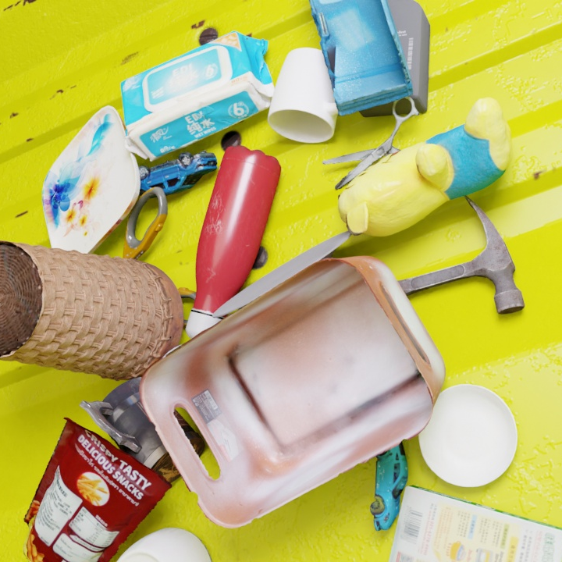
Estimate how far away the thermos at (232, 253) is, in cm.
86.6
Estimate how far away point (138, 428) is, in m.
0.788
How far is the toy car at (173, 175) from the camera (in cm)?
92.8
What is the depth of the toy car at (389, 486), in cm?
75.7
